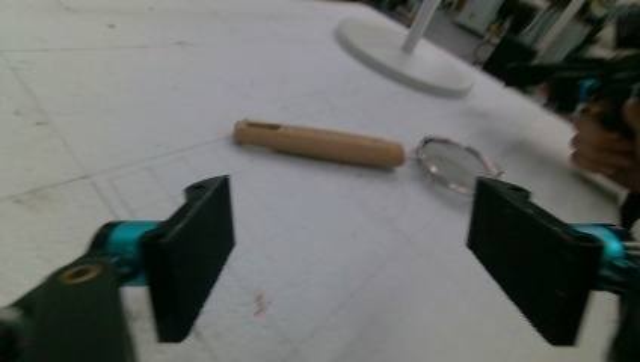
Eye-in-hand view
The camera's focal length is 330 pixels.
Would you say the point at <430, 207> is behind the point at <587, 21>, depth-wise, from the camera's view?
No
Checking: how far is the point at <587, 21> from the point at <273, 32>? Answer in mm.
Best guess: 3269mm.
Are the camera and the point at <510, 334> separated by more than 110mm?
Yes
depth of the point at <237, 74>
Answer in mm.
About 282mm.
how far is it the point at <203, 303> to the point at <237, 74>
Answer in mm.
Best guess: 239mm.
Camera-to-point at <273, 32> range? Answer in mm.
It's 386mm away.
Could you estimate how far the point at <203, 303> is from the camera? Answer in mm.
The depth is 81mm.
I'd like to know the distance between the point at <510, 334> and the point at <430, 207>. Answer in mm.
~90mm
